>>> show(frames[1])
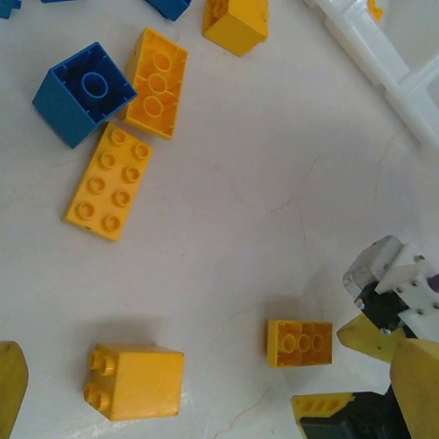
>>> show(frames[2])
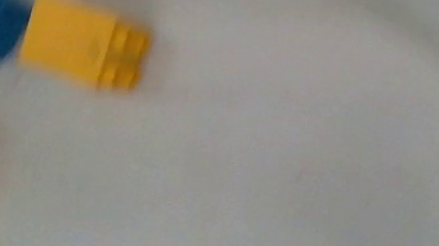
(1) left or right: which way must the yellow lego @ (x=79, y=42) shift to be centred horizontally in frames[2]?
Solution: right
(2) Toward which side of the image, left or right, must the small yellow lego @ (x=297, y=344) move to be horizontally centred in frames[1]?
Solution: left
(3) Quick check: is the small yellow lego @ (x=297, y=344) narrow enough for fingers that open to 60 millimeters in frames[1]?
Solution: yes
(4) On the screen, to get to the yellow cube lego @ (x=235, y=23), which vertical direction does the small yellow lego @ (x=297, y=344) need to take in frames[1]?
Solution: up
